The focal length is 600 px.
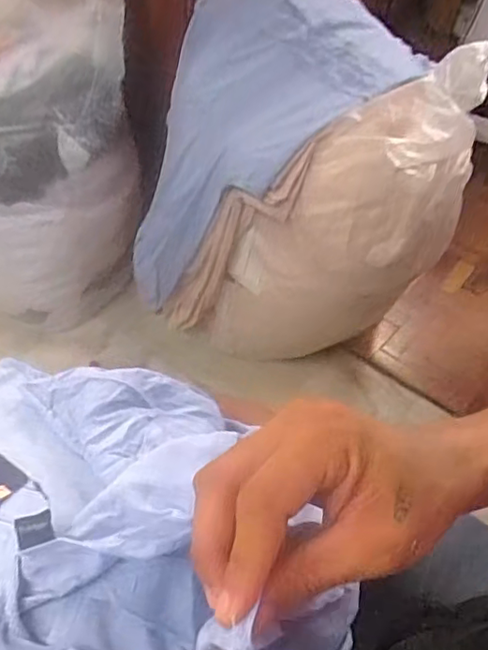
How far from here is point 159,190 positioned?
1.105 m

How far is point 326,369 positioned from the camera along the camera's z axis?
127.0 centimetres

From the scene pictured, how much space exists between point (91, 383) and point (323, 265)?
24.49 inches

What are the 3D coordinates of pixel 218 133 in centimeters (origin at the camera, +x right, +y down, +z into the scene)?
(-4.3, -29.3, 102.5)

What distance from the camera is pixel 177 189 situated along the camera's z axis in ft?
3.567

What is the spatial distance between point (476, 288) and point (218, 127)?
32.07 inches

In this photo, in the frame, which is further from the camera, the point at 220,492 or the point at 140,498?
the point at 140,498

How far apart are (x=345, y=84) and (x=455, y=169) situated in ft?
0.732

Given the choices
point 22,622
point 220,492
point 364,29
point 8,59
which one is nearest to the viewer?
point 220,492

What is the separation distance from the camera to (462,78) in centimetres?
104.6

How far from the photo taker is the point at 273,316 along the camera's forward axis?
3.792 ft

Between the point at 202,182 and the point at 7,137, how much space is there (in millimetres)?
315

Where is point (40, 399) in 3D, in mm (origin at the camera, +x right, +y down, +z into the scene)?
(-169, 63, 488)

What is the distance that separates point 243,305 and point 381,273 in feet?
0.931

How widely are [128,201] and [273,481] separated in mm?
1075

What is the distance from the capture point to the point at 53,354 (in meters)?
1.312

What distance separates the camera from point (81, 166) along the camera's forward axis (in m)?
1.100

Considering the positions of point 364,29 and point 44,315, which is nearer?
point 364,29

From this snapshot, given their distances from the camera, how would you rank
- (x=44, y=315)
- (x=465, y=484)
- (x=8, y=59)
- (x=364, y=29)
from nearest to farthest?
(x=465, y=484)
(x=8, y=59)
(x=364, y=29)
(x=44, y=315)

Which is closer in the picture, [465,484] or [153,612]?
[465,484]

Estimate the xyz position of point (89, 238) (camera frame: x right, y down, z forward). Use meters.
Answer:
(-0.296, -0.156, 1.181)

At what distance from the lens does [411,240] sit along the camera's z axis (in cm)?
102.0

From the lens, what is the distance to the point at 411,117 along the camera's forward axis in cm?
98.6
